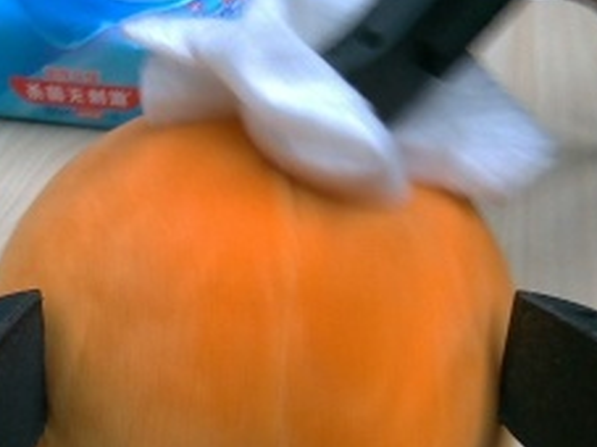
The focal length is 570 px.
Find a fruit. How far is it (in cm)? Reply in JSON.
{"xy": [259, 358], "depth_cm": 8.2}
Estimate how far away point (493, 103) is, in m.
0.108
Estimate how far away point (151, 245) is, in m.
0.081
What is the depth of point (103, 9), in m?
0.239
